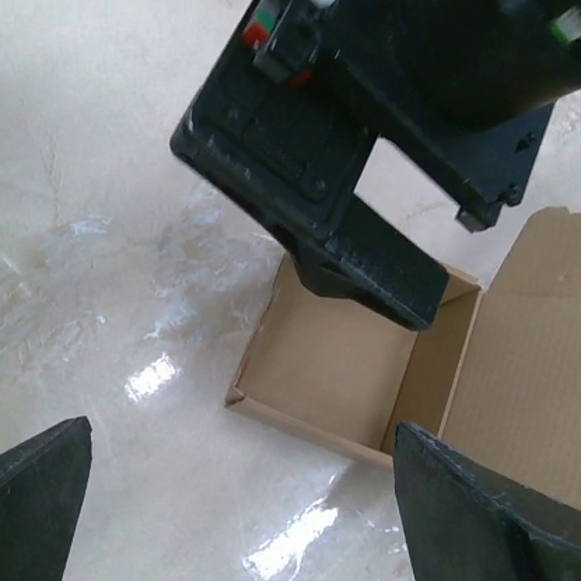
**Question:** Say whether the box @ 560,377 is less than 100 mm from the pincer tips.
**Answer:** No.

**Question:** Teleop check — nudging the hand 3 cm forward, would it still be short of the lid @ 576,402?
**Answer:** Yes.

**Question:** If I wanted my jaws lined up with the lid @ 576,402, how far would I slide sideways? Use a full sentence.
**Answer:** Seen from the wrist camera, the lid @ 576,402 is offset from the fingertips by 0.15 m right.

